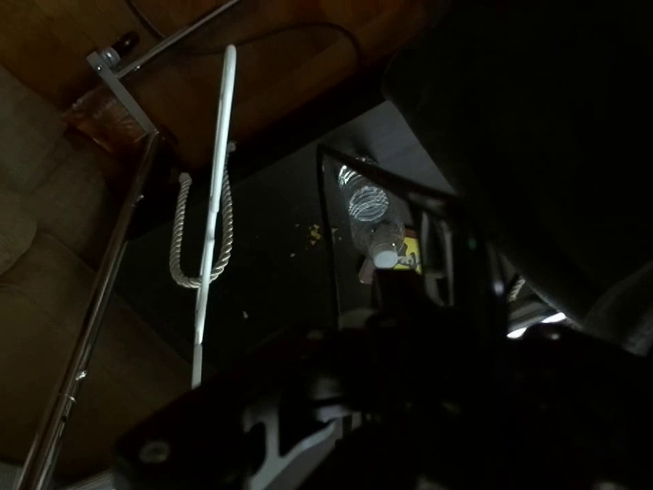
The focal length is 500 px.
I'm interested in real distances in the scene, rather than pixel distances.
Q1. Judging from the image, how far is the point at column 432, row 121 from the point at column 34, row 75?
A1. 96.1 cm

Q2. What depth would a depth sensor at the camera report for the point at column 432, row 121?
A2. 48.1 cm

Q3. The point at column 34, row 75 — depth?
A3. 105.2 cm

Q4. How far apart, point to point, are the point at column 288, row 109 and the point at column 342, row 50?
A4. 18.6 cm

